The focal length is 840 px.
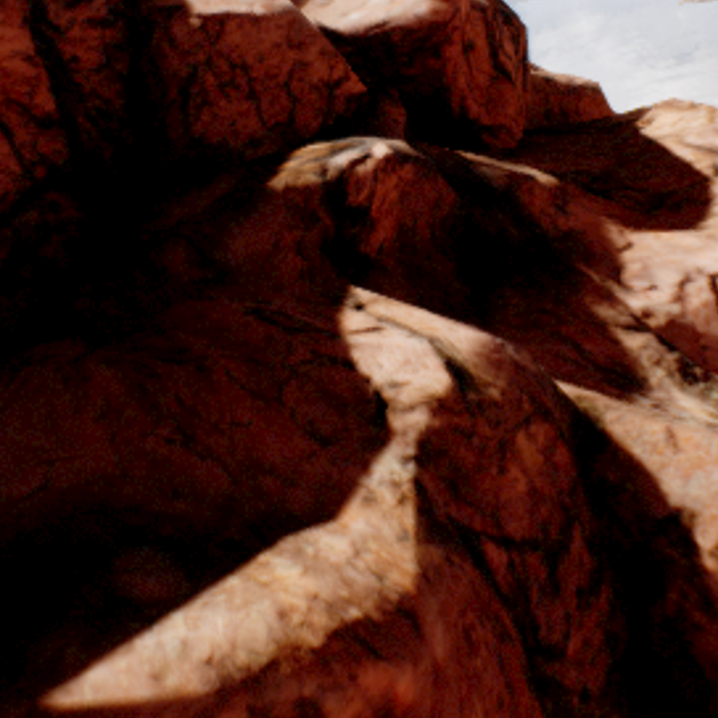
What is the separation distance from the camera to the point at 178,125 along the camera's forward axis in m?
19.4

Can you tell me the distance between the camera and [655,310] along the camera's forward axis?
18278 millimetres

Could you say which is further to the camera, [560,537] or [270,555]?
[560,537]

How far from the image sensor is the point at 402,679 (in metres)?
8.48

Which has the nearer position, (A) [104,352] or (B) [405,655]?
(B) [405,655]

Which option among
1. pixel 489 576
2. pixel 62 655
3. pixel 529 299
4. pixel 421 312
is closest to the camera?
pixel 62 655

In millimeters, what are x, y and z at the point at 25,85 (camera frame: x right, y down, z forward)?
(-7228, -5885, 17342)

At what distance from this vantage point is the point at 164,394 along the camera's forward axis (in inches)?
485

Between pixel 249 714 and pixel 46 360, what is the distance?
24.5ft

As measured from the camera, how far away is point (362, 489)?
36.6 feet

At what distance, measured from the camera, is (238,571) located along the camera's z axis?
9203mm

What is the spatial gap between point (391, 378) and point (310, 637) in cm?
519

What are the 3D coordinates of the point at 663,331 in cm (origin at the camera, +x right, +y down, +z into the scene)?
(634, -67, 1794)

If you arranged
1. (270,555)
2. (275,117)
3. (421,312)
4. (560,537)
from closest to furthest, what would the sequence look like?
(270,555), (560,537), (421,312), (275,117)

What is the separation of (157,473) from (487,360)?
554 cm

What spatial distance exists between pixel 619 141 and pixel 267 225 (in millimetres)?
14169

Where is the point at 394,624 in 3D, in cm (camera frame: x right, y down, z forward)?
(35, 251, 901)

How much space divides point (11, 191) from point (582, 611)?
1329 cm

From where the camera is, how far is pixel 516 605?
468 inches

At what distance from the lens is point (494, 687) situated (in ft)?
34.2

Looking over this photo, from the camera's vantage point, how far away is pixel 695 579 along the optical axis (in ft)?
43.6

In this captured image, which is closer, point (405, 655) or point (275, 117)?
point (405, 655)

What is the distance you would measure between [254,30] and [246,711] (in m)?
16.1
